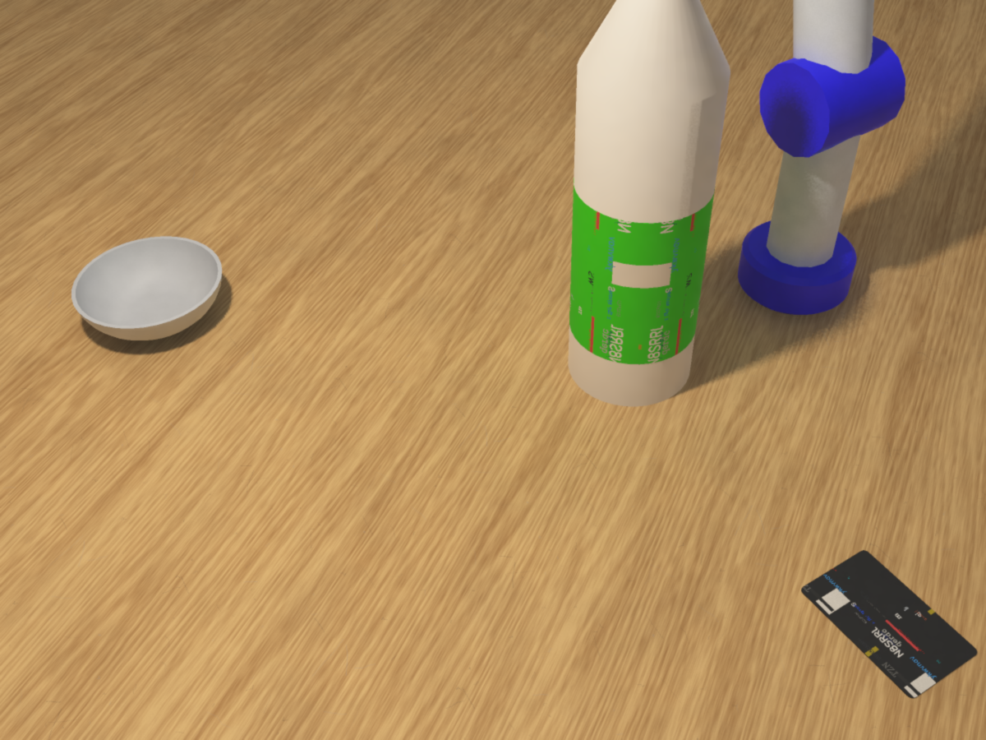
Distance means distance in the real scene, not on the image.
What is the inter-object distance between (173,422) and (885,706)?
0.487 metres

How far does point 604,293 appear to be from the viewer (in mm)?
695

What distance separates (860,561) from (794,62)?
322mm

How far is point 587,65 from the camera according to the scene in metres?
0.616

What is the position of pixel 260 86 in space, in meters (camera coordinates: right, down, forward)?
(-0.235, -0.287, 1.100)

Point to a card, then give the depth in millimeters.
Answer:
[889, 623], 620 millimeters

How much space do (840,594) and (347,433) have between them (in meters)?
0.333

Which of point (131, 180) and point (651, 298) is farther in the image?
point (131, 180)

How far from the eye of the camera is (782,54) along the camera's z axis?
1.122 m

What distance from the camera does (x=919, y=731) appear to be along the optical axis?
573mm

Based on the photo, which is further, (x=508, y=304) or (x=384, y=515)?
(x=508, y=304)

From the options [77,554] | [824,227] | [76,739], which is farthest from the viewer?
[824,227]

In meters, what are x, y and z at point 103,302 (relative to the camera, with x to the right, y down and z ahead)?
(-0.300, -0.051, 0.834)

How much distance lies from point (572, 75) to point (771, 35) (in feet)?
0.752

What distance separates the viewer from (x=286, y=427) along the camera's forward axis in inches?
29.44

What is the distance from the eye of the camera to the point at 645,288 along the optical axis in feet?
2.237

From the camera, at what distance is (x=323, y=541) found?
675 millimetres

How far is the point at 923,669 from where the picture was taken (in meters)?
0.598
